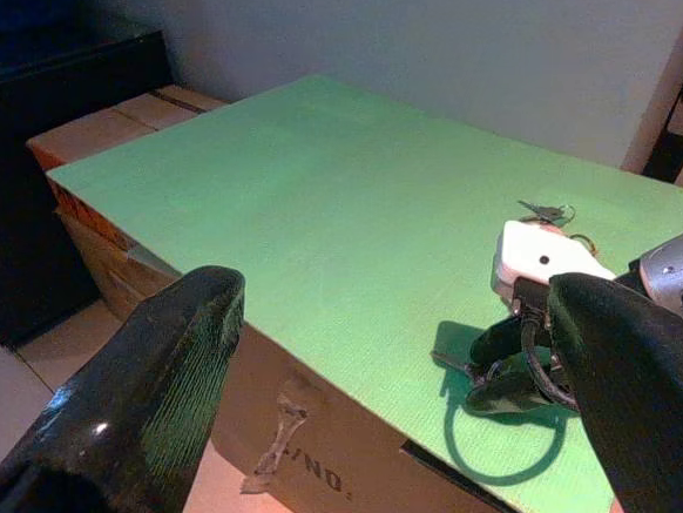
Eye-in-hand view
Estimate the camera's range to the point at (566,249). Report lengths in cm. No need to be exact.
26 centimeters
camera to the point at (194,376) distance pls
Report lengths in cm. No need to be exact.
7 centimeters
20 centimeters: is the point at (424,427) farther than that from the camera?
yep
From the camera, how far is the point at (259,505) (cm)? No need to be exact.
76 centimeters
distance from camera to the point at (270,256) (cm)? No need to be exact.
44 centimeters
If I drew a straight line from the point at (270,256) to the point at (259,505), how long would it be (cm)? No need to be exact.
52 centimeters
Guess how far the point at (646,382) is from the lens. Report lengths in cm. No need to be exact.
7 centimeters
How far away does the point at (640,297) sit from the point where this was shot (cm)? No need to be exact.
8 centimeters
